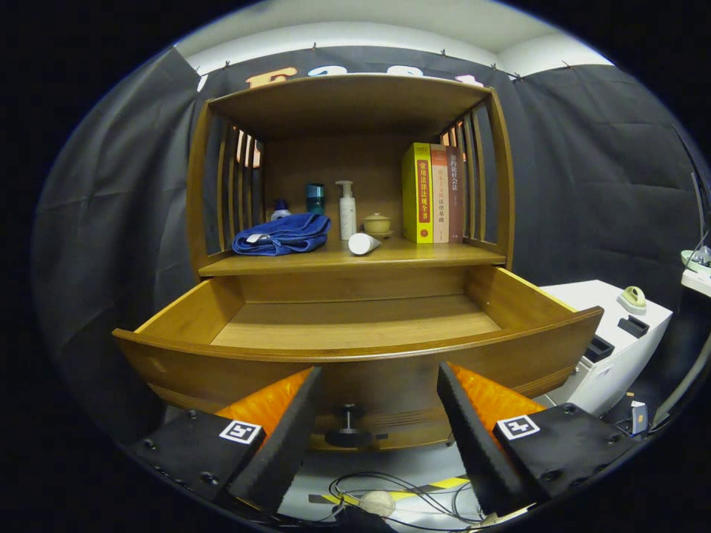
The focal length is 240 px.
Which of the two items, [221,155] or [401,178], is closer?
[221,155]

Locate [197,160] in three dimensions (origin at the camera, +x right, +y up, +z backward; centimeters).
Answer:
(-28.5, 21.6, -32.0)

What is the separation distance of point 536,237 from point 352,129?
1.01 m

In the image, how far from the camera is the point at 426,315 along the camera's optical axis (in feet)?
1.39

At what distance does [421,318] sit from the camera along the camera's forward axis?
0.41 meters

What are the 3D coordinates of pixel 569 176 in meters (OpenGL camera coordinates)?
(1.175, 0.613, -0.863)

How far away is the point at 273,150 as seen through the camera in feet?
2.09

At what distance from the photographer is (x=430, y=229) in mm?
528

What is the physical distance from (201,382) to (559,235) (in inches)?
58.10

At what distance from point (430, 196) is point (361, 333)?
0.37 meters

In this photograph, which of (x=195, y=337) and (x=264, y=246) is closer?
(x=195, y=337)

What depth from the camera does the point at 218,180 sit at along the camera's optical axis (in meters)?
0.45

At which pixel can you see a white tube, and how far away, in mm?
(362, 243), 408 mm

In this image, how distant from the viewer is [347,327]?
0.40 meters

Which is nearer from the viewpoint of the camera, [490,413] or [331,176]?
[490,413]

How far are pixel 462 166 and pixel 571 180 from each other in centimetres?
105.4

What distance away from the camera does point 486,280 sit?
1.325ft

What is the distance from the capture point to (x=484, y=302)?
16.20 inches
